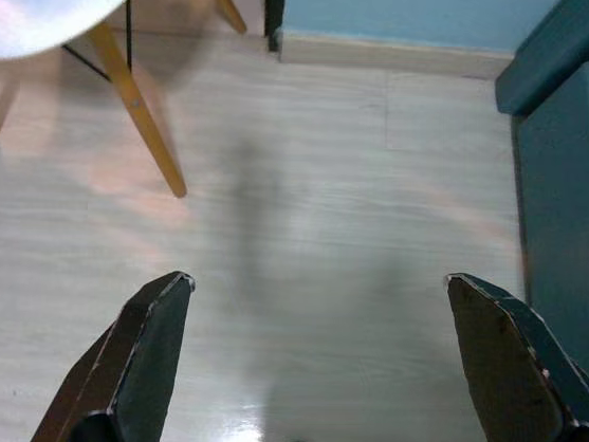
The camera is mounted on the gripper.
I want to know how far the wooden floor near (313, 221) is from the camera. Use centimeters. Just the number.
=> 74.2
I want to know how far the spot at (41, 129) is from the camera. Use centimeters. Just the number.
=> 77.6
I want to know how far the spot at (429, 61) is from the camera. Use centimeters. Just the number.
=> 80.2
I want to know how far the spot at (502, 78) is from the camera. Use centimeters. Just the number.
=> 82.9
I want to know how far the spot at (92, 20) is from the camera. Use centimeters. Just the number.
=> 28.7
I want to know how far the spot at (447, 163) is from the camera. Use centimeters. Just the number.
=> 80.1
